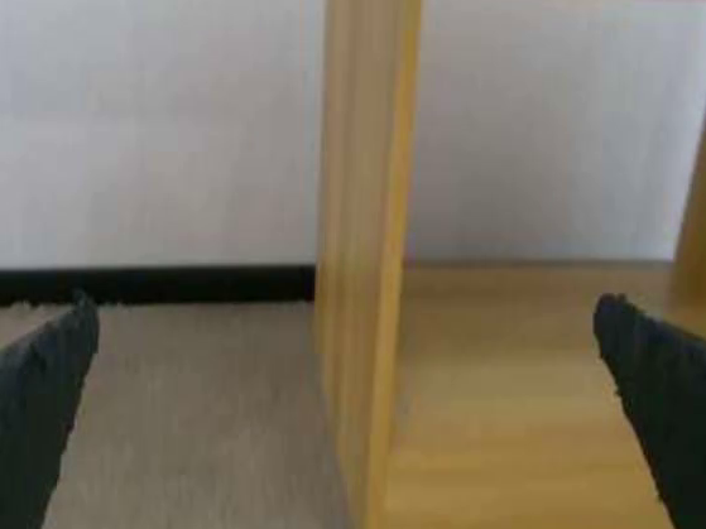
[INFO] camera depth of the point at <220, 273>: 95.7 cm
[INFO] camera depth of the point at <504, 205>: 102.5 cm
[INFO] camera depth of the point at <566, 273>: 91.6 cm
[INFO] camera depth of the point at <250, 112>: 91.6 cm
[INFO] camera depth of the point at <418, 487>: 54.5 cm
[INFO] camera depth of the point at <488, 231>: 103.1 cm
